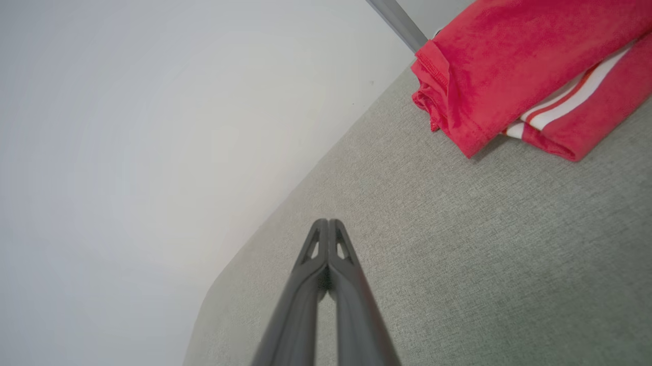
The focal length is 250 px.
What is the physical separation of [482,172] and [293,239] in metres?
0.258

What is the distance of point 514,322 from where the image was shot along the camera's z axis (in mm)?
132

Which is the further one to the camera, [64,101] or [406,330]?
[64,101]

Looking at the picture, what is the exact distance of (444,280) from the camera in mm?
171

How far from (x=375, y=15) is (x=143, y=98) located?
513mm

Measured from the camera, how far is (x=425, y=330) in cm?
16.7

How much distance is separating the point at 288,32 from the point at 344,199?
1.301ft

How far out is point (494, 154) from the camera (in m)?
0.185

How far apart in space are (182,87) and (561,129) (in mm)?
616

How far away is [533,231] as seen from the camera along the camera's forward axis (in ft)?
0.472

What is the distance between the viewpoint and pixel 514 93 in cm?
17.1

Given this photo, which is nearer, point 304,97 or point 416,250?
point 416,250

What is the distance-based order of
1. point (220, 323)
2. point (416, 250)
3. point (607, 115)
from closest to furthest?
point (607, 115), point (416, 250), point (220, 323)

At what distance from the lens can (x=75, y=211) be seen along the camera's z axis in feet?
2.077

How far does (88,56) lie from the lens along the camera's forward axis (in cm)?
45.4

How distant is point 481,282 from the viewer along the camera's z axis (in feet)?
0.502

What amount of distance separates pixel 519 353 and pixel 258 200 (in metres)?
0.623

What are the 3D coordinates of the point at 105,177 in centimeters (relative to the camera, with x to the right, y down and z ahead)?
(-54.9, -1.3, 60.9)

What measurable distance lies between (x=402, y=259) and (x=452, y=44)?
196 millimetres

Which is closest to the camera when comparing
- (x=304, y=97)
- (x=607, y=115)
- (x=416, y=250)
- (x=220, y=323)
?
(x=607, y=115)

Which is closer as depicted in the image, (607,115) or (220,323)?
(607,115)

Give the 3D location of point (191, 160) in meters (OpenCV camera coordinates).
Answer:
(-0.314, -0.050, 0.586)

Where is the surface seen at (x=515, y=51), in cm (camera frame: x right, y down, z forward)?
(13.9, -9.7, 18.0)
